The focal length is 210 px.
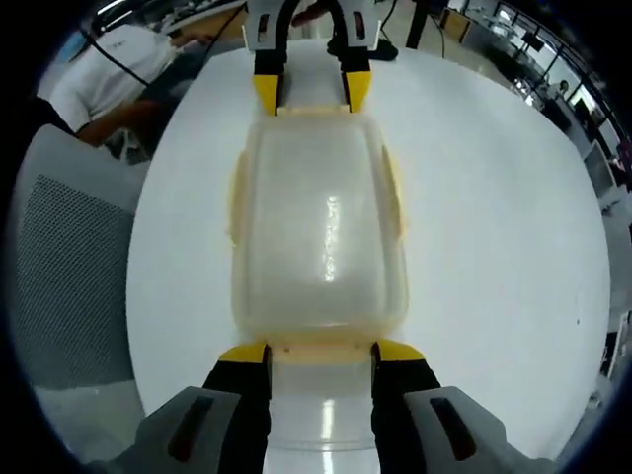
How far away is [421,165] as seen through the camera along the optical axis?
0.156 metres

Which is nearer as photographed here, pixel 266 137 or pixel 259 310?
pixel 259 310

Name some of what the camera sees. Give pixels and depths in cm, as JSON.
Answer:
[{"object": "side latches", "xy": [234, 202], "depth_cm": 14.7}]

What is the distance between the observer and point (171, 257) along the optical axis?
0.138 m

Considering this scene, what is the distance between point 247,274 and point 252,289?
0.012 meters

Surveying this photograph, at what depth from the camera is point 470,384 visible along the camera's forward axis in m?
0.110

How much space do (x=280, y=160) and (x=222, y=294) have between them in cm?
11.1

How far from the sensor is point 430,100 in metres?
0.182

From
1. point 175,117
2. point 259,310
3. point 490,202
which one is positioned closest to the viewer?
point 259,310

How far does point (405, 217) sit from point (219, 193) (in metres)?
0.145

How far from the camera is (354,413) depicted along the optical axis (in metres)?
0.111

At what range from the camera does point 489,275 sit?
0.435 feet

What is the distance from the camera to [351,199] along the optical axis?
147 millimetres

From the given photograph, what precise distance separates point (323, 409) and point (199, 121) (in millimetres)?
289

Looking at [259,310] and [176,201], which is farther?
[176,201]

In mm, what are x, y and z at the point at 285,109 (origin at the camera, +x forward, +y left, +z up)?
(168, 32, 127)

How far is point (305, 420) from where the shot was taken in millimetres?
109

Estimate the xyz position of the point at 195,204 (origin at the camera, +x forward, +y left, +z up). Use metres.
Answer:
(0.148, 0.102, 0.031)
